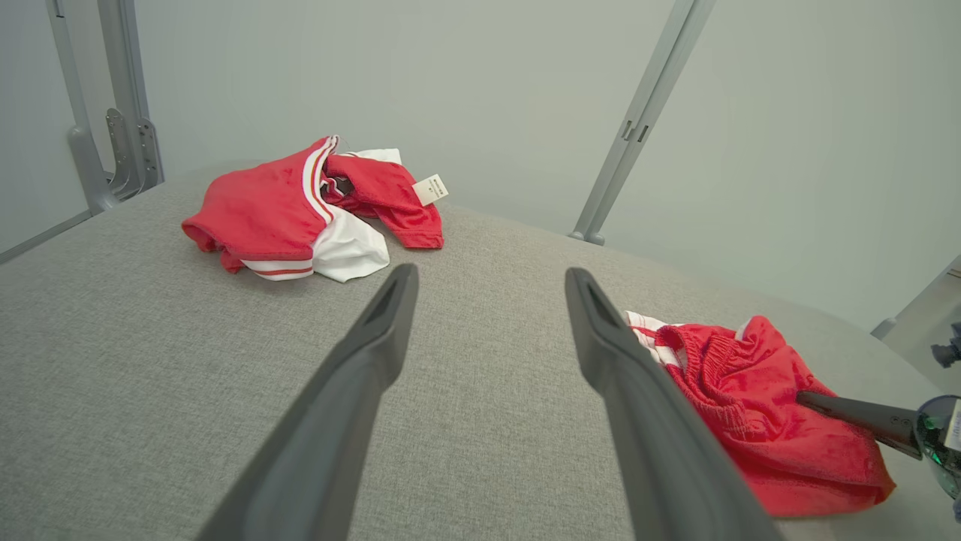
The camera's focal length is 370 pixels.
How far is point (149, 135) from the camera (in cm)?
72.5
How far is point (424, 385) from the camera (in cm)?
24.3
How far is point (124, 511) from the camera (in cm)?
15.7
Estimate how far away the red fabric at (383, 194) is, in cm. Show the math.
Real size ≈ 13.3 cm
Endpoints: (326, 161), (441, 228)
Size in pixels = √((441 - 326)² + (228 - 161)²) = 133 px
Depth = focal length · real size / size in pixels = 370 · 13.3 / 133 = 37.0 cm
